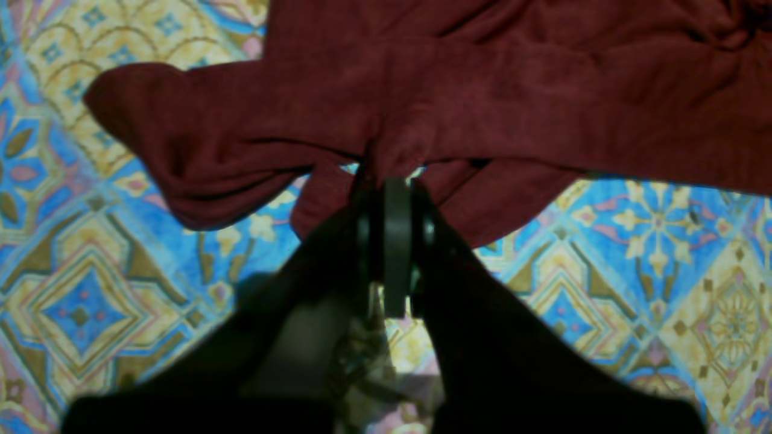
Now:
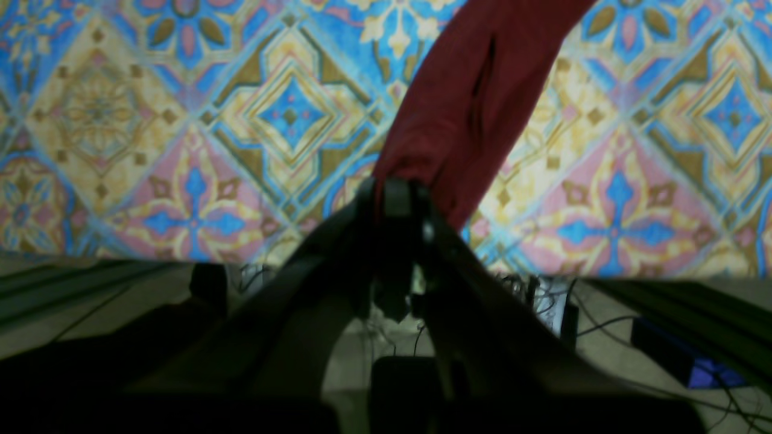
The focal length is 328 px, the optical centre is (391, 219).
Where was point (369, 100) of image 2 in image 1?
[185, 301]
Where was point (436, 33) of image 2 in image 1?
[270, 232]
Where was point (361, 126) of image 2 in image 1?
[173, 329]
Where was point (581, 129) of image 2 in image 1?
[420, 338]
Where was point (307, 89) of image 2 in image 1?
[108, 284]
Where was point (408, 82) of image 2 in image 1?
[233, 283]
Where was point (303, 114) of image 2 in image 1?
[98, 314]
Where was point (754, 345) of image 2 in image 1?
out of view
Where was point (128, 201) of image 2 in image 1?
out of view
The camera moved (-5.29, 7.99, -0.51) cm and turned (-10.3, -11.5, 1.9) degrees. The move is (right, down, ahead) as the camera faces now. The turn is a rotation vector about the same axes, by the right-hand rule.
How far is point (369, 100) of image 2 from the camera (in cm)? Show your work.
Same point in image 1: (185, 301)
Lens distortion: small
Without the rotation = (185, 301) rotated by (10.3, 11.5, -1.9) degrees = (273, 240)
Disparity in y = 240 - 100 = 140 px
Pixels from centre = 240 - 219 = 21 px
Depth = (focal length * move down - pixels from centre * move ahead) / disparity = (328 * 7.99 - 21 * (-0.51)) / 140 = (2620.72 - (-10.71)) / 140 = 2631.43 / 140 = 18.8 cm
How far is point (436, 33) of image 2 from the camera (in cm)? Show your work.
Same point in image 1: (270, 232)
Lens distortion: small
Without the rotation = (270, 232) rotated by (10.3, 11.5, -1.9) degrees = (340, 176)
Disparity in y = 176 - 33 = 143 px
Pixels from centre = 176 - 219 = -43 px
Depth = (focal length * move down - pixels from centre * move ahead) / disparity = (328 * 7.99 - (-43) * (-0.51)) / 143 = (2620.72 - 21.93) / 143 = 2598.79 / 143 = 18.2 cm
